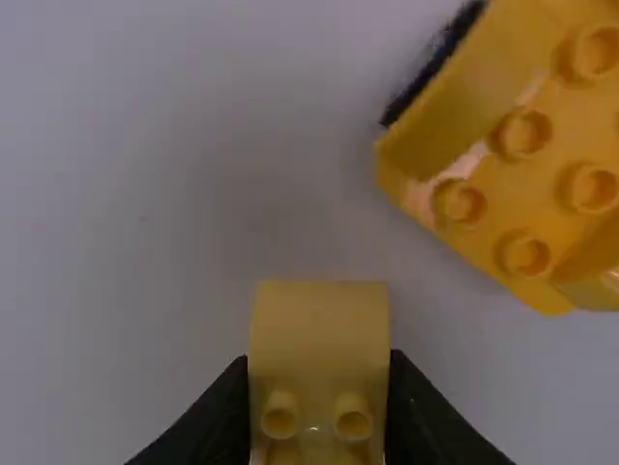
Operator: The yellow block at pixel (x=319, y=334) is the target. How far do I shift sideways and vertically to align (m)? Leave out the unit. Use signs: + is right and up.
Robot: 0.000, 0.019
